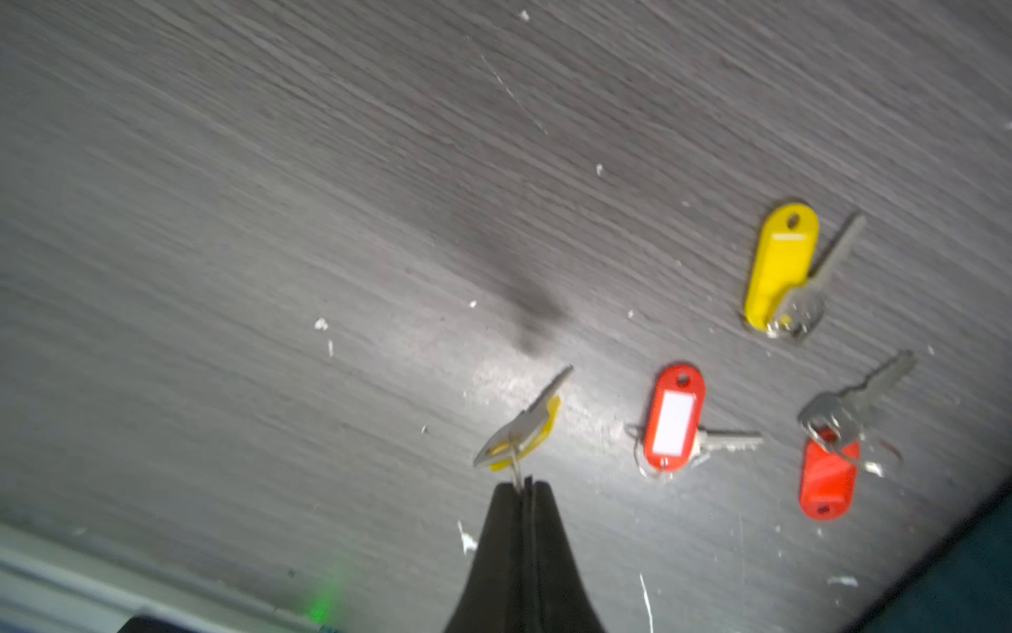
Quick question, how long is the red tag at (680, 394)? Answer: 2 in
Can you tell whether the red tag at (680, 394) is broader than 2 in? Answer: no
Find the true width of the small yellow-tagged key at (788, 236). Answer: 1 in
